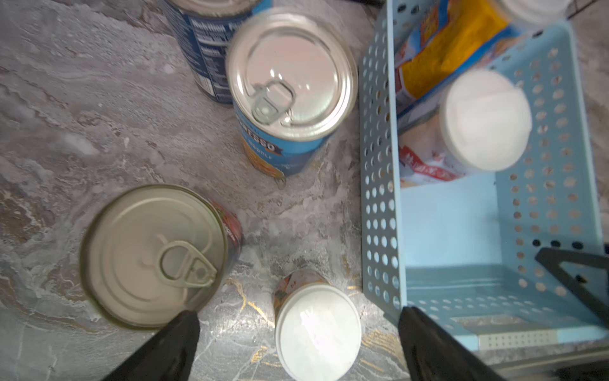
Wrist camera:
1. Where along the depth axis is the spot at [158, 174], counting from the camera?
approx. 0.22 m
2. Report the depth value at the spot at [493, 118].
approx. 0.14 m
3. the spot at [439, 291] or the spot at [216, 274] nearer to camera
the spot at [216, 274]
4. Compute the norm of the vector from the spot at [216, 274] to the spot at [316, 58].
approx. 0.14 m
